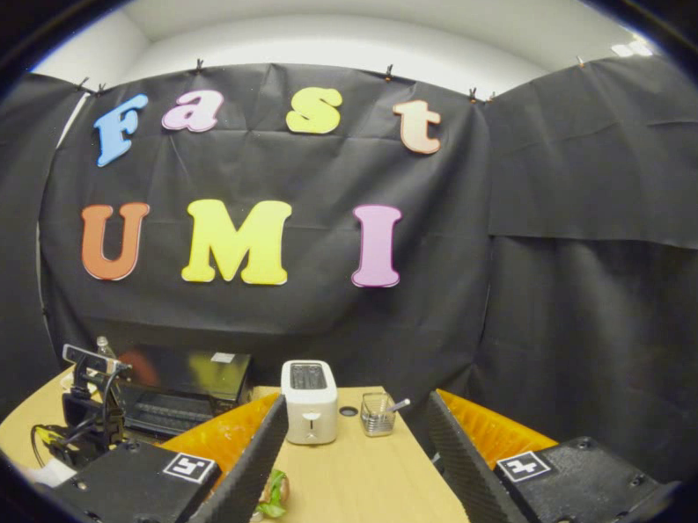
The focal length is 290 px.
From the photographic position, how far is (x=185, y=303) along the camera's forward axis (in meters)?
0.793

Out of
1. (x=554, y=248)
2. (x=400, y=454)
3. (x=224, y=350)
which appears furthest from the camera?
(x=224, y=350)

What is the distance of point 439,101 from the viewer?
946 mm

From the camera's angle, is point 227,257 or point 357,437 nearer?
point 357,437

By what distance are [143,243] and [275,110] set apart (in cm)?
68.4

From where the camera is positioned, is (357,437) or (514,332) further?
(514,332)

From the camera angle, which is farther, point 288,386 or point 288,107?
point 288,107

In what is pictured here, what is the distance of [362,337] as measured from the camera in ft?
2.908

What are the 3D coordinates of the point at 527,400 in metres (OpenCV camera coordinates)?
(0.530, 0.446, 0.613)

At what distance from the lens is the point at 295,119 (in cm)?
86.8

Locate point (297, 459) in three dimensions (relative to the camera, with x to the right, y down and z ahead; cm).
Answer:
(-10.7, 46.1, 44.5)

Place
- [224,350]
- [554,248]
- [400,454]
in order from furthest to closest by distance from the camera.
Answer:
[224,350]
[554,248]
[400,454]

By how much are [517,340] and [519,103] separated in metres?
0.942

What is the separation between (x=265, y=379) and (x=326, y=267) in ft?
1.507

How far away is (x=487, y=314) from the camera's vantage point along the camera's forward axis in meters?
0.899

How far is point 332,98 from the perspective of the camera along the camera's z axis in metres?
0.889

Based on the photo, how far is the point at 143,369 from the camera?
1.455 ft

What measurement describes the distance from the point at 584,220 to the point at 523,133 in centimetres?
43.5

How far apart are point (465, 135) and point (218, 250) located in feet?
3.287

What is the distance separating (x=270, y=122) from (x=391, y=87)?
20.07 inches

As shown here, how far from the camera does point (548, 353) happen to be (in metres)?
0.596

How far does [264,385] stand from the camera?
813mm

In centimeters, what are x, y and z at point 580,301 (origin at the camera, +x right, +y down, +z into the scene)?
(58.2, 9.4, 52.9)
